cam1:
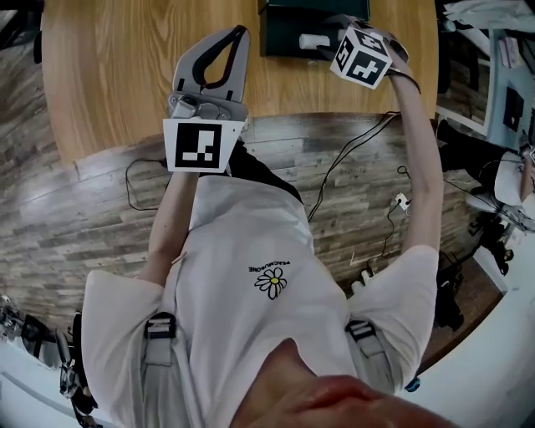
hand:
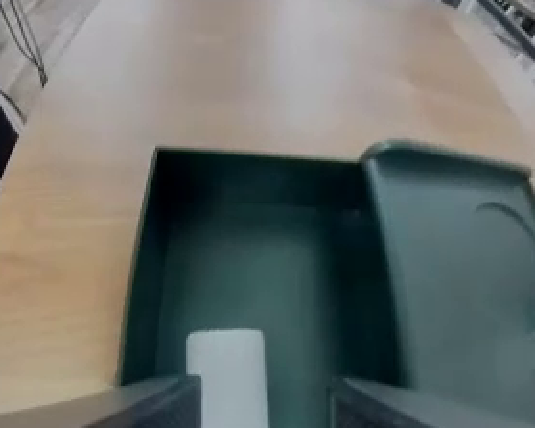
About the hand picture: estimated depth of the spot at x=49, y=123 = 246 millimetres
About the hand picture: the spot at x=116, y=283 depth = 180 millimetres
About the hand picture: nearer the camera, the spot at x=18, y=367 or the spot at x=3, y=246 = the spot at x=18, y=367
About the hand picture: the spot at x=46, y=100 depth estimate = 263 millimetres
